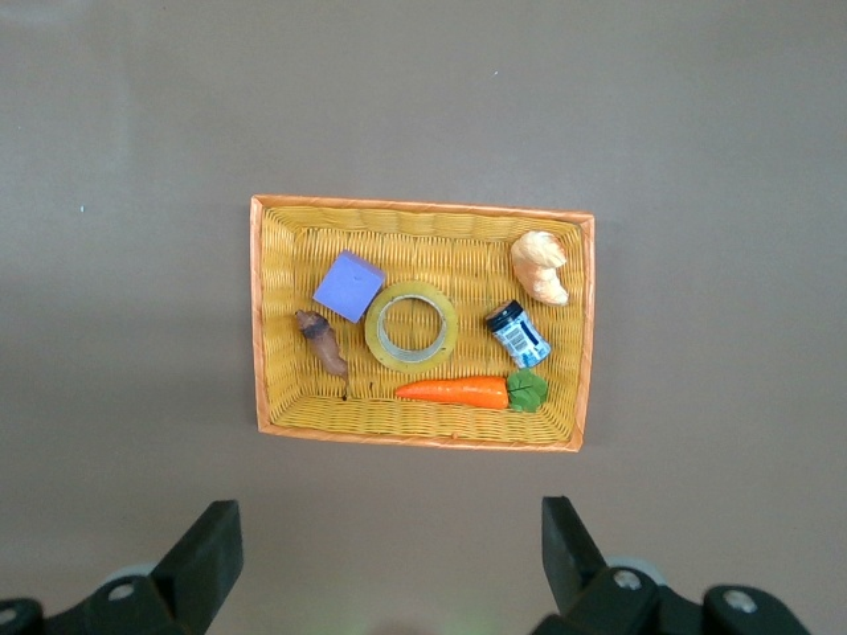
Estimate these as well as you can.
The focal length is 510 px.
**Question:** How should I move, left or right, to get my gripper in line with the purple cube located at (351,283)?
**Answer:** left

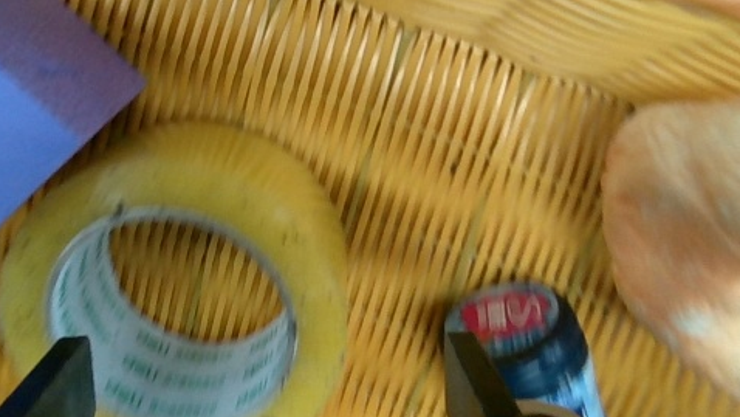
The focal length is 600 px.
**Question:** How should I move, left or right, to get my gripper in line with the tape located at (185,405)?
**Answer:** left

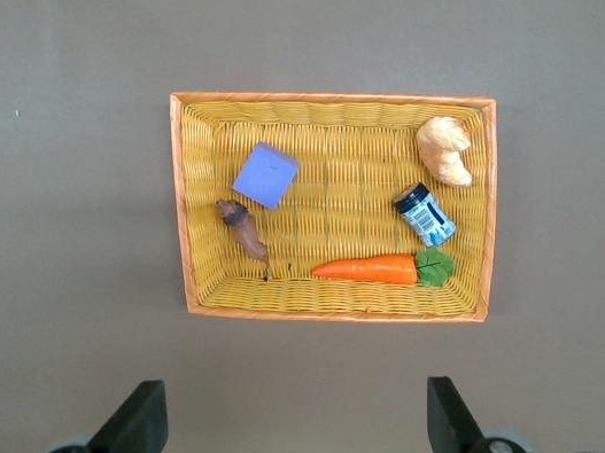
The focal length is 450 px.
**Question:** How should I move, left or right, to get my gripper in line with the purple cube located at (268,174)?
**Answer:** left

